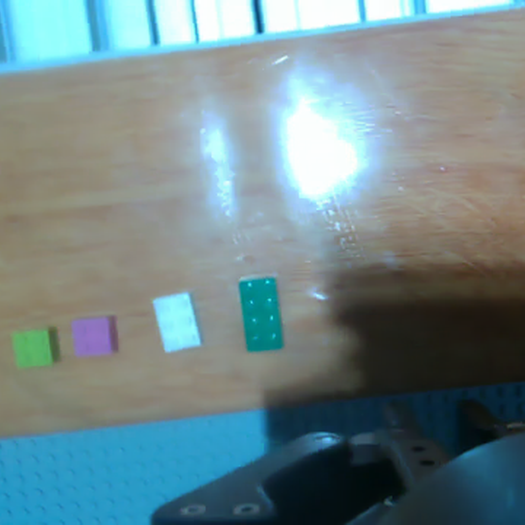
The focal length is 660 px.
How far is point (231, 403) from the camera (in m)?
0.301
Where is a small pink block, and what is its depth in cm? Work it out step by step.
Pixel: (95, 330)
Edge pixels: (73, 339), (115, 334)
Size in pixels = sqrt((115 - 73)^2 + (339 - 334)^2) = 42 px
Real size: about 1.8 cm
Distance from the camera = focal length * real size / size in pixels = 660 * 1.8 / 42 = 28.3 cm
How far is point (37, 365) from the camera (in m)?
0.291
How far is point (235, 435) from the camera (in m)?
0.299
